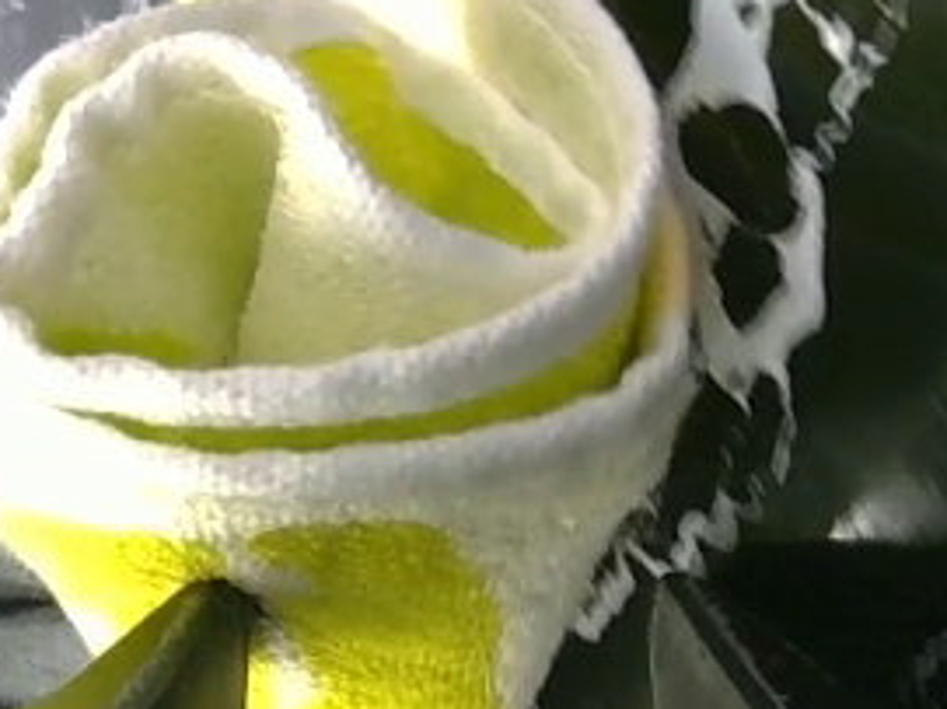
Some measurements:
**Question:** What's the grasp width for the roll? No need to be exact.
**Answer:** ~3 inches

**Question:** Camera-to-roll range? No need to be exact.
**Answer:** ~5 inches

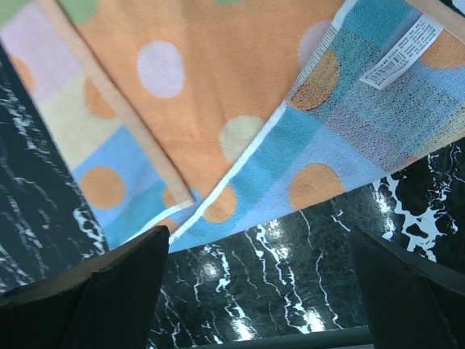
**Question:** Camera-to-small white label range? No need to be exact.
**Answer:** ~7 inches

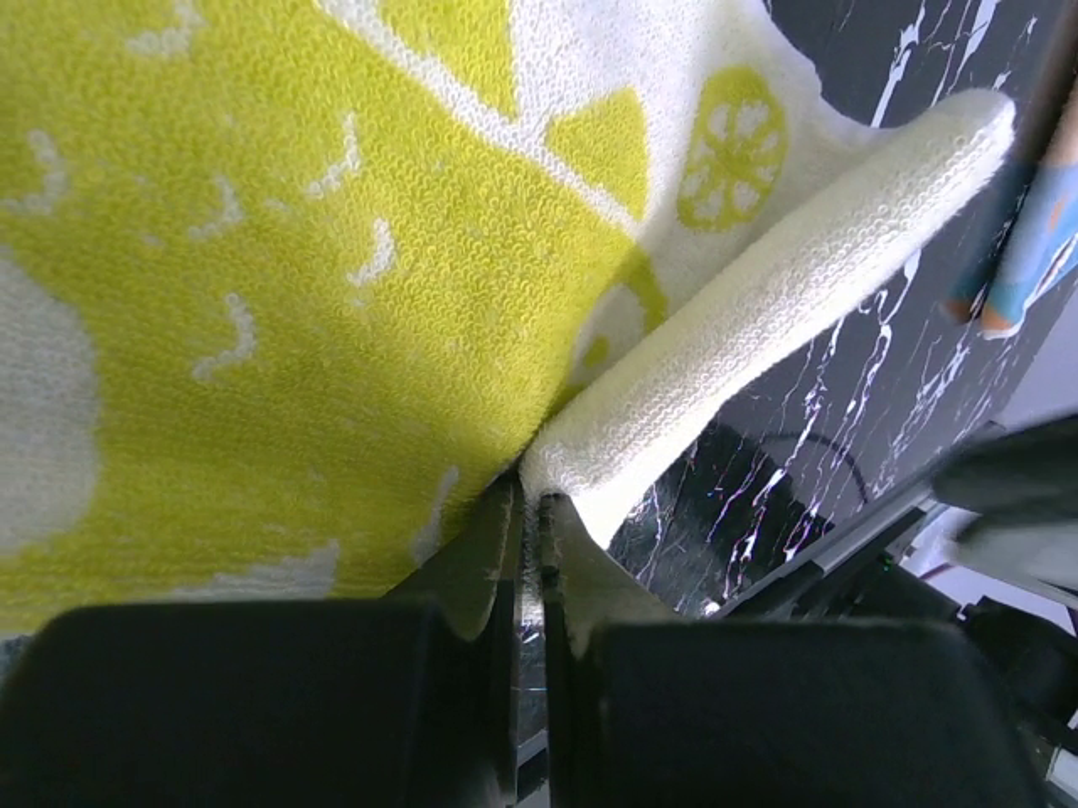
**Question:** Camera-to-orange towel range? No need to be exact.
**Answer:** ~13 inches

